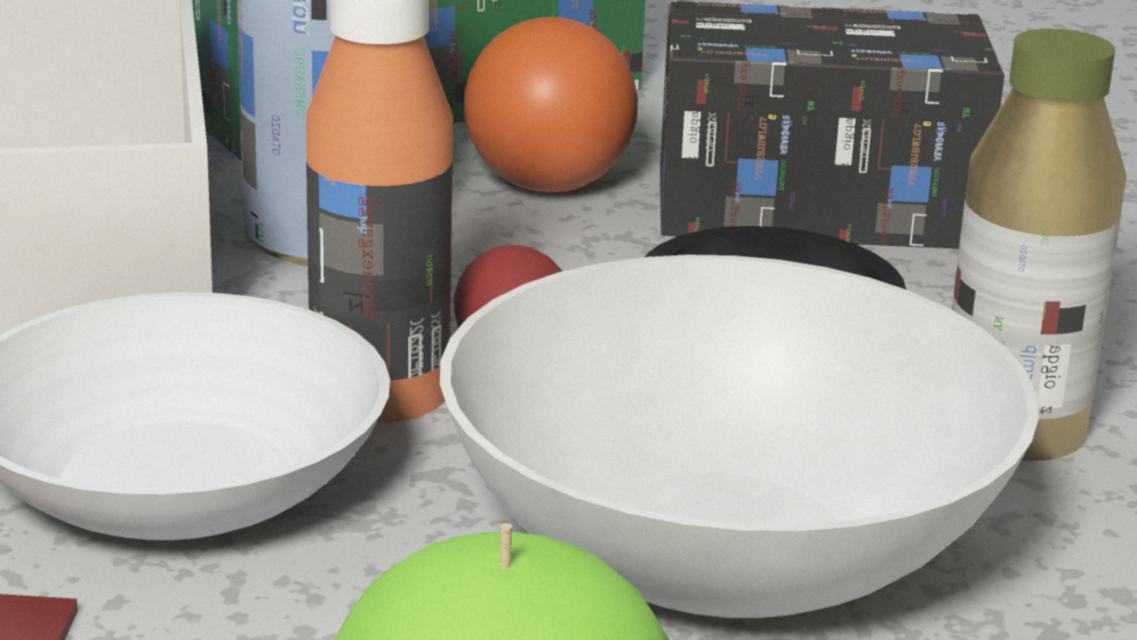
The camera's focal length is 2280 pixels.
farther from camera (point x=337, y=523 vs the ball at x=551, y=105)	the ball at x=551, y=105
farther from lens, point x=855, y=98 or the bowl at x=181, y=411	point x=855, y=98
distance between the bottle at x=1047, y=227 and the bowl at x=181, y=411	27.4cm
